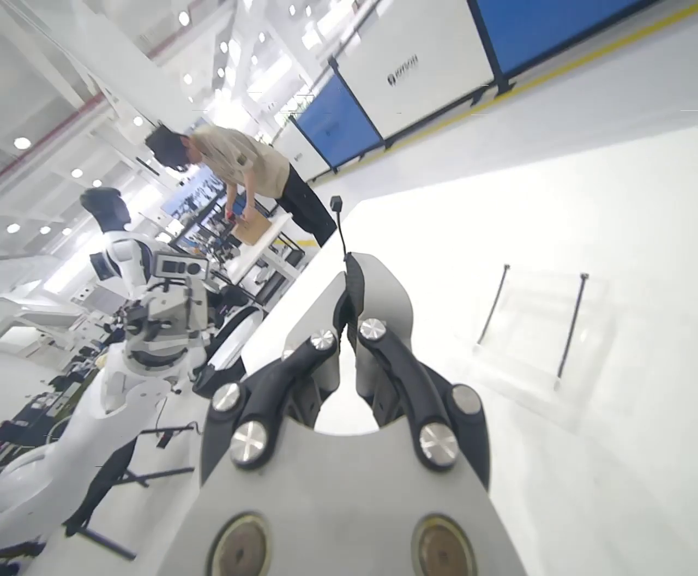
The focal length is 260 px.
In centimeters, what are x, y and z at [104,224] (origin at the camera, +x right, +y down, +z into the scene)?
(-140.3, -29.5, 135.3)

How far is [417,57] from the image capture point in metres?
2.058

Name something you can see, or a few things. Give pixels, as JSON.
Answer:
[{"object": "clear plate", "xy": [540, 327]}]

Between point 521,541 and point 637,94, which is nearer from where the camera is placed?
point 521,541

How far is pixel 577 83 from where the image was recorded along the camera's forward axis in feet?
4.670

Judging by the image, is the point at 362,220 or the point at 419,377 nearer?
the point at 419,377

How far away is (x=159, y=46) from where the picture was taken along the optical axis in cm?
431.3

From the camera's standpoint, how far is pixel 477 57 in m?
1.863

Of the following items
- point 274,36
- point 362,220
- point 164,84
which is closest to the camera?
point 362,220

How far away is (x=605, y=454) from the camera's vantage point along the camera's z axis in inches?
6.58

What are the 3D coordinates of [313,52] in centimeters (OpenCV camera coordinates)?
(-80.3, -445.3, 482.0)

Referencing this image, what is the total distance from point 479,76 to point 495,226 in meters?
2.358

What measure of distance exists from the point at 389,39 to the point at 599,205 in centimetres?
261.1

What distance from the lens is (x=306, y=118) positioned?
3232mm

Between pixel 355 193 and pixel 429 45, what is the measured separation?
135.4 centimetres

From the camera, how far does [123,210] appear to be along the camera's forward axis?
1.391 meters

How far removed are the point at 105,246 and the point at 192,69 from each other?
5.346 meters

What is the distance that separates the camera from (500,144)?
1.572m
